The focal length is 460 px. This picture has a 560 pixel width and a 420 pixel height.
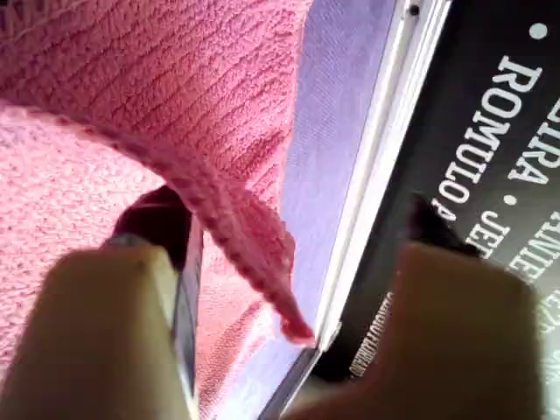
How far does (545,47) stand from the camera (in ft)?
0.916

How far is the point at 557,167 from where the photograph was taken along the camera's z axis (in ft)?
1.091

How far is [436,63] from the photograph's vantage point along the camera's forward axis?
32.8 cm
